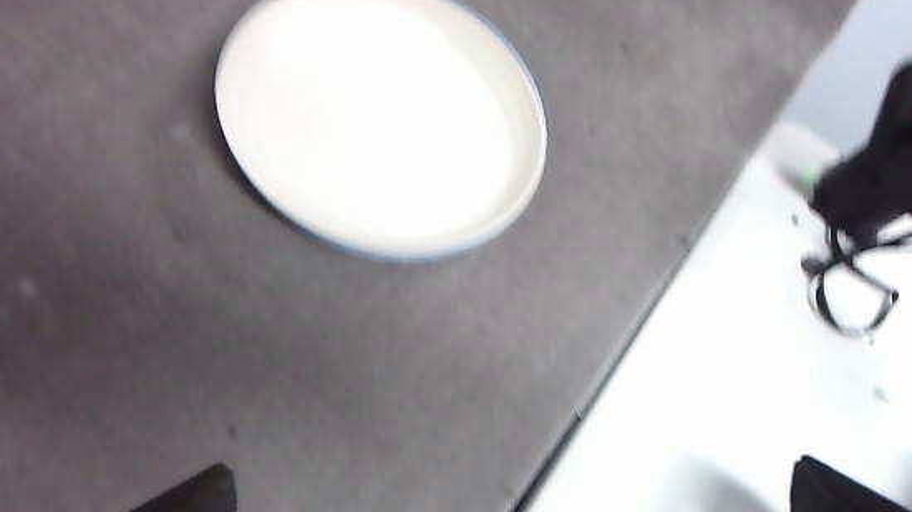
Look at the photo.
Along where the gripper points, the separation between its tips and the white plate at pixel (382, 111) is 40.5 cm.
To line the gripper up with the white plate at pixel (382, 111), it should move 9.0 cm left and 1.4 cm up.
